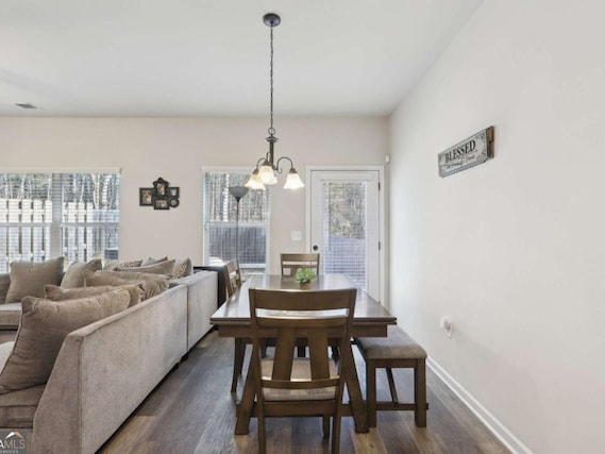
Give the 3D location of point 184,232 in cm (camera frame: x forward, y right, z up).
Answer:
(467, -159, -7)

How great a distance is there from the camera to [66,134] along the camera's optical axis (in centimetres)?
463

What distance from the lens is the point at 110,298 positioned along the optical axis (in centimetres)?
196

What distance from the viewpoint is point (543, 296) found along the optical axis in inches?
66.8

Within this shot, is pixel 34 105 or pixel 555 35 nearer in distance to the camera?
pixel 555 35

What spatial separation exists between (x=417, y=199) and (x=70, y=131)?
4525 millimetres

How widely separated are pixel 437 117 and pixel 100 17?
9.02ft

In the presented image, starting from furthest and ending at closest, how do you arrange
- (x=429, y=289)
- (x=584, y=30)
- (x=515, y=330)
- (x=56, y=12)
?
(x=429, y=289) → (x=56, y=12) → (x=515, y=330) → (x=584, y=30)

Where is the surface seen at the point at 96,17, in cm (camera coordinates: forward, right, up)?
(249, -149, 151)

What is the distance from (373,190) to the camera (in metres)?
4.69

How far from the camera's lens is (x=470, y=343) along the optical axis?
2417 millimetres

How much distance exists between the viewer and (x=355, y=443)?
1913 mm

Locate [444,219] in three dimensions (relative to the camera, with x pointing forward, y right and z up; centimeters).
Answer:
(289, 118, 6)

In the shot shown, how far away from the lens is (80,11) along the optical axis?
2.41 metres

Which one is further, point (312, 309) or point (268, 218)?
point (268, 218)

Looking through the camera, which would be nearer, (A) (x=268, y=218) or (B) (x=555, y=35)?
(B) (x=555, y=35)

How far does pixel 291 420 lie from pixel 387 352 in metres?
0.74

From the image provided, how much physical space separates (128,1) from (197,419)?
109 inches

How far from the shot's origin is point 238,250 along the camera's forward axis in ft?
15.5

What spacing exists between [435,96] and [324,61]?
1.04 m

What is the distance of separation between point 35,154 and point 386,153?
185 inches

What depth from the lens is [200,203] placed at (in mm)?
4669

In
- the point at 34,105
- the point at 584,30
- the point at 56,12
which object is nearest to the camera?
the point at 584,30
